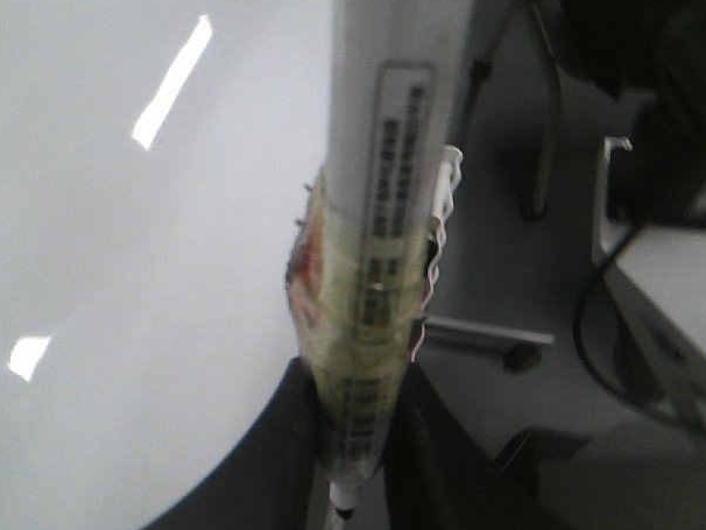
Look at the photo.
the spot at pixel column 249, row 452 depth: 80 mm
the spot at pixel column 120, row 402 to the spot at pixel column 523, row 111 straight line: 1505 mm
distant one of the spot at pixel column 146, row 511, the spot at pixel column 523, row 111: the spot at pixel column 523, row 111
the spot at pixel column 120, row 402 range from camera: 225 mm
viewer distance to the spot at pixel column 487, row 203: 1411 mm
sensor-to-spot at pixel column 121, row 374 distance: 227 mm
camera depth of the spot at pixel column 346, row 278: 78 mm
